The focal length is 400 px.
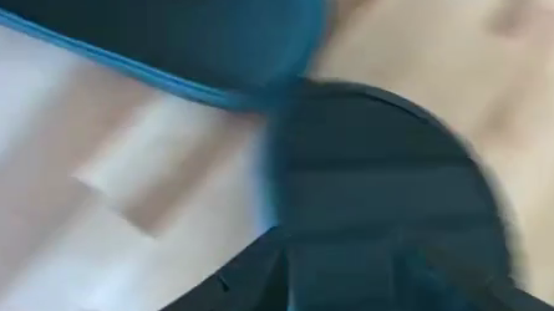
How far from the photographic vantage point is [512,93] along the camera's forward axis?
0.222 meters

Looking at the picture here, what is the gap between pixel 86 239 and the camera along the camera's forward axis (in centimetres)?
18.8

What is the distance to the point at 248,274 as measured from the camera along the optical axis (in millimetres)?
74

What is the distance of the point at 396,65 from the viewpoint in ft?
0.710

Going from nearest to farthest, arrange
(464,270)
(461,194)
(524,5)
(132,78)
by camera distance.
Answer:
1. (464,270)
2. (461,194)
3. (132,78)
4. (524,5)

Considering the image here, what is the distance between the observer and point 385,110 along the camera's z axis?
0.187 meters

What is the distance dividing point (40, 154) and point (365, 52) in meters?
0.166

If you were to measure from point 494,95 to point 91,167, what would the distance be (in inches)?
8.43

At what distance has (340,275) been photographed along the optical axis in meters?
0.168

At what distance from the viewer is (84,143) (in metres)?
0.194

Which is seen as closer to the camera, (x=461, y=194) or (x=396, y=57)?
(x=461, y=194)

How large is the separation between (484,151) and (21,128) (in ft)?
0.761

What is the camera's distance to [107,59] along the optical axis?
197 mm

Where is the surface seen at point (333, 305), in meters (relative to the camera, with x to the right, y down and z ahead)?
(0.024, 0.063, 0.164)

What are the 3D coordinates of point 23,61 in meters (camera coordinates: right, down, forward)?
(-0.116, -0.043, 0.196)

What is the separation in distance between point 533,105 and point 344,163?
0.129 meters

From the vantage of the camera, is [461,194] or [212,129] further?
[212,129]

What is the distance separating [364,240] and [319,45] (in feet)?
0.339

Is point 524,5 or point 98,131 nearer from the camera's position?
point 98,131

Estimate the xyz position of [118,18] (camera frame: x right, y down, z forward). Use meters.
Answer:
(-0.074, -0.065, 0.199)

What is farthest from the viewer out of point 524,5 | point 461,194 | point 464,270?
point 524,5

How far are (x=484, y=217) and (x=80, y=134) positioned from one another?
0.189 m

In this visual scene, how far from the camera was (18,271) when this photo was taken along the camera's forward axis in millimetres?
183
